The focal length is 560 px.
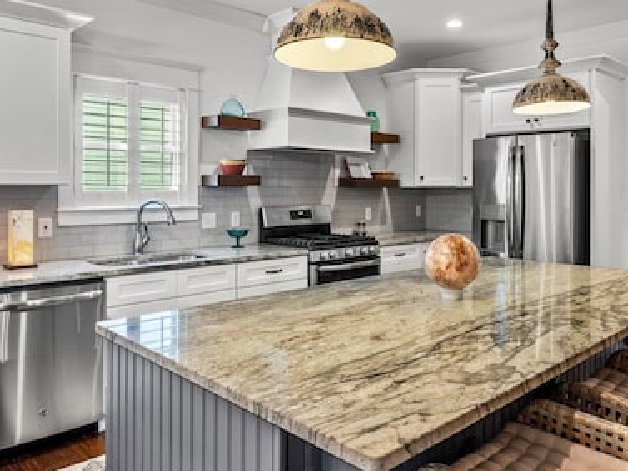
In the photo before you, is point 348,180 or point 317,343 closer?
point 317,343

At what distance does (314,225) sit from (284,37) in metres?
3.19

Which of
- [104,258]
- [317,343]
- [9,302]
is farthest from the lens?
[104,258]

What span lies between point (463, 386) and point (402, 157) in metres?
4.26

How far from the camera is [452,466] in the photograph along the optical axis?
1.37 m

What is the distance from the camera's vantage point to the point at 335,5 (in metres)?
1.64

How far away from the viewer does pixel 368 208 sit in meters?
5.43

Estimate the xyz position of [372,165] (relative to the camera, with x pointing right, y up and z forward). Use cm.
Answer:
(58, 69, 548)

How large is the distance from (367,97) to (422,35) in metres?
0.83

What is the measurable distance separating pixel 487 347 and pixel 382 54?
1083 millimetres

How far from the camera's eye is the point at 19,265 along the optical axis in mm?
3261

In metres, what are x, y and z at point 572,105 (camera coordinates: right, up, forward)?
(1.29, 0.65, 2.68)

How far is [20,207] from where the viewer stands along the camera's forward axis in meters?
3.42

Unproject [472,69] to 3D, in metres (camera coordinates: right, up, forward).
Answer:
(1.59, 1.67, 5.44)

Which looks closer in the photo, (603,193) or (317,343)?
(317,343)

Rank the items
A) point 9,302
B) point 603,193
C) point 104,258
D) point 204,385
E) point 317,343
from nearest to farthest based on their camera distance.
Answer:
point 204,385 < point 317,343 < point 9,302 < point 104,258 < point 603,193

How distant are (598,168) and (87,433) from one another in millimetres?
3989

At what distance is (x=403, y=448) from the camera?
3.32 feet

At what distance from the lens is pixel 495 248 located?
493 centimetres

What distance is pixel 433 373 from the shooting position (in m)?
1.39

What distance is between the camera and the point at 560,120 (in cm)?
449

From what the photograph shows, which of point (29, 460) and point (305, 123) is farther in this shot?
point (305, 123)

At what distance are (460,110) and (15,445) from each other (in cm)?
421
